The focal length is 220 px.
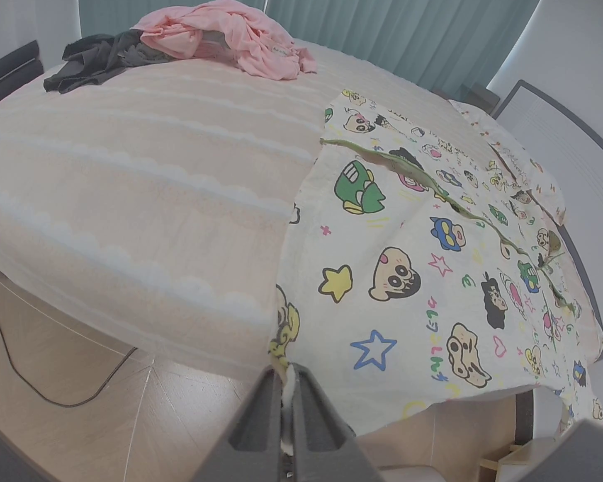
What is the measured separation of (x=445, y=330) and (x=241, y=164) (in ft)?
0.660

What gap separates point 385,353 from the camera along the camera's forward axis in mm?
109

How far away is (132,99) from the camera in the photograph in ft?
0.679

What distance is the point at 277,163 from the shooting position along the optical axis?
185 mm

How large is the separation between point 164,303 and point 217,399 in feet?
1.384

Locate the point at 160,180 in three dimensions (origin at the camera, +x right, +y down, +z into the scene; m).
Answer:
(-0.106, -0.048, 0.141)

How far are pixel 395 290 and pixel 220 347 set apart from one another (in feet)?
0.396

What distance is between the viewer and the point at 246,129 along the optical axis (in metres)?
0.209

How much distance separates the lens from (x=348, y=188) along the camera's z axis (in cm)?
17.3

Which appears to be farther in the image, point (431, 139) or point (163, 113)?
point (431, 139)

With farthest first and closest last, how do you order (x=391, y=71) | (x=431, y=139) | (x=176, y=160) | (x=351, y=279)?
(x=391, y=71), (x=431, y=139), (x=176, y=160), (x=351, y=279)

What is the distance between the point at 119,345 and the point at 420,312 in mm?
597

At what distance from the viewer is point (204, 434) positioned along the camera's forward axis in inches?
12.83

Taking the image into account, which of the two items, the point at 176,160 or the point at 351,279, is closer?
the point at 351,279

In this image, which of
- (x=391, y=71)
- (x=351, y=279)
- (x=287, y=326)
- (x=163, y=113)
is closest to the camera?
(x=287, y=326)

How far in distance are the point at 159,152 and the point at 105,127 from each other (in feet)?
0.322

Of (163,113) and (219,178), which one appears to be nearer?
(219,178)

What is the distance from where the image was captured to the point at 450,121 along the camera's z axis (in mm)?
648

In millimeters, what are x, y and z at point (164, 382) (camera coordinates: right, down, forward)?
(-304, 314, 364)

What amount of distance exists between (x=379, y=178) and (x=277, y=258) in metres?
0.126

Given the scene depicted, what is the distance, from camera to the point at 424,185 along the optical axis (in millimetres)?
225

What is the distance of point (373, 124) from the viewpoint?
1.006 ft

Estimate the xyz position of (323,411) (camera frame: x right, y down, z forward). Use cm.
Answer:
(0.8, 5.5, 5.8)
